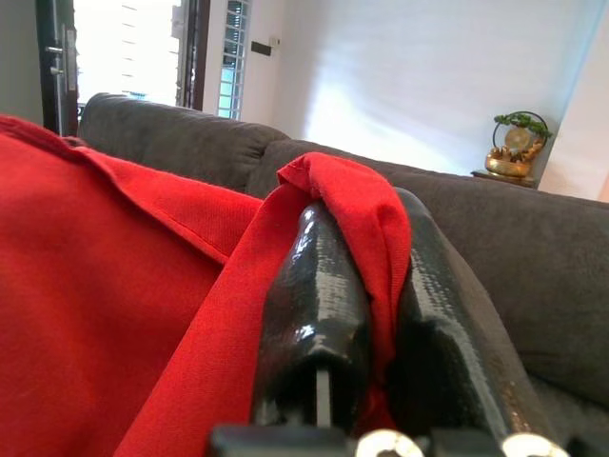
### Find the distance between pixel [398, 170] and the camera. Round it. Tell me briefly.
By my estimate, pixel [398, 170] is 58 centimeters from the camera.

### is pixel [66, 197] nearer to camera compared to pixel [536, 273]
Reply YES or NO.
YES

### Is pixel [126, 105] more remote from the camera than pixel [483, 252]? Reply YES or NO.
YES

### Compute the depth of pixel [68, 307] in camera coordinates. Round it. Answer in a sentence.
From the viewpoint of this photo, pixel [68, 307] is 10 centimeters away.

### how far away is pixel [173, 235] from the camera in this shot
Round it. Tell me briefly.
The range from the camera to pixel [173, 235] is 11 centimeters.

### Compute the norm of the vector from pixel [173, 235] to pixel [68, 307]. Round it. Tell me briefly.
Going straight from pixel [173, 235] to pixel [68, 307] covers 3 centimeters.

